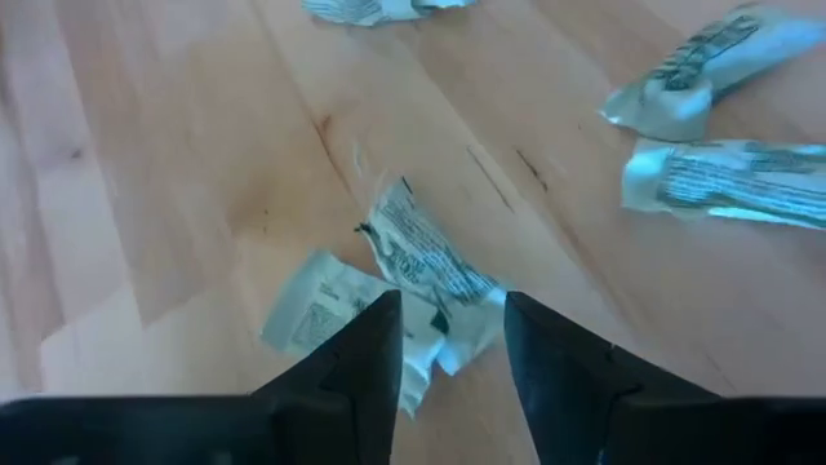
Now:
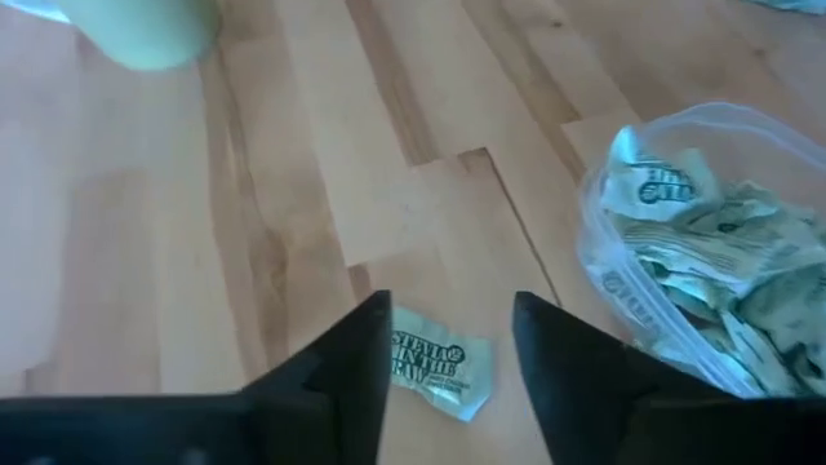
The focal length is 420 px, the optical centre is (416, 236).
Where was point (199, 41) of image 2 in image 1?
out of view
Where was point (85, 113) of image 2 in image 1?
out of view
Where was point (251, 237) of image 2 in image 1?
out of view
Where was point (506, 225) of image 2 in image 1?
out of view
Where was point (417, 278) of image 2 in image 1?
out of view
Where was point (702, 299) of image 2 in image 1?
out of view
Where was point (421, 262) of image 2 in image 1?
out of view
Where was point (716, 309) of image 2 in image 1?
out of view
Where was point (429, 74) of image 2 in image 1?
out of view
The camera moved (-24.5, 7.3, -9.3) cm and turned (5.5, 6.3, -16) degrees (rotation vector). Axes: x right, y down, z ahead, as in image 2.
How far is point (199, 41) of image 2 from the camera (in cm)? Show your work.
In image 1: out of view, so can't triangulate
Depth: about 25.7 cm
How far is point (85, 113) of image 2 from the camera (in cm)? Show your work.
In image 1: out of view, so can't triangulate
Depth: about 24.4 cm
